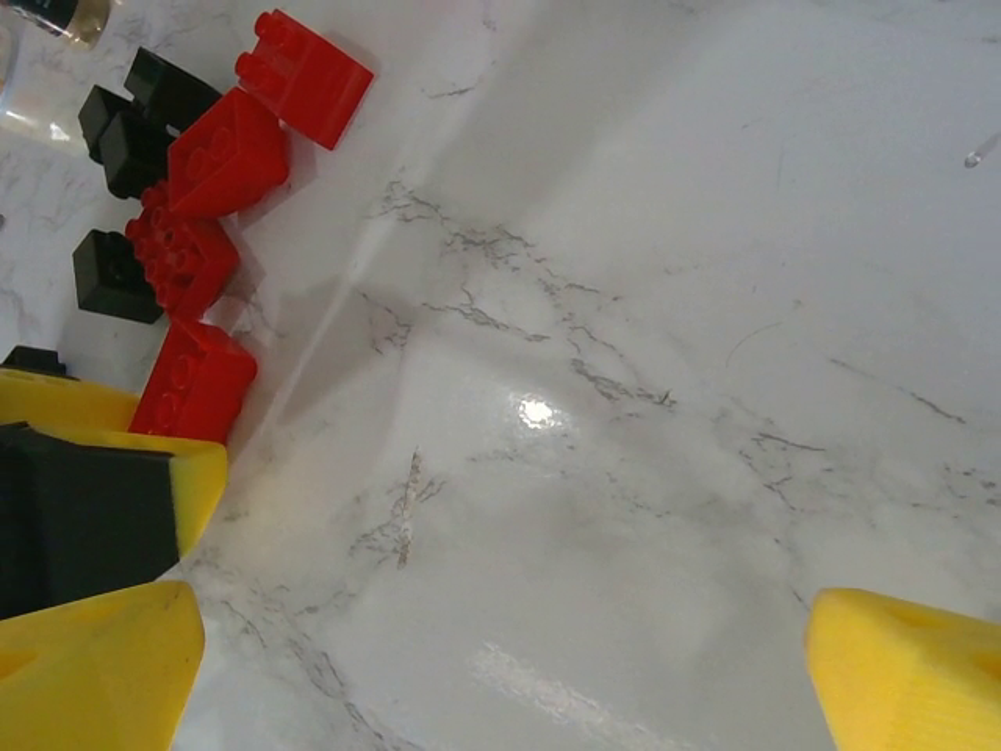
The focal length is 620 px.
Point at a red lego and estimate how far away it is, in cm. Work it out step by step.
Pixel: (304, 79)
Edge pixels: (276, 114), (323, 40)
Span in pixels = sqrt((323 - 276)**2 + (114 - 40)**2) = 88 px
True span ~ 3.0 cm
Depth = focal length * true span / span in pixels = 620 * 3.0 / 88 = 21.1 cm
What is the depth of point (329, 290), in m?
0.218
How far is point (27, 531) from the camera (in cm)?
16.1
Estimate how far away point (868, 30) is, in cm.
13.1
